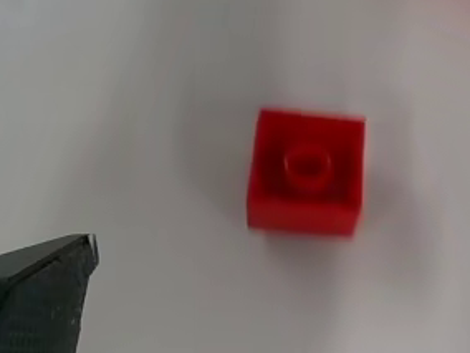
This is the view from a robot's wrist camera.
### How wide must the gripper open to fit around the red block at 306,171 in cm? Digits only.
3.2

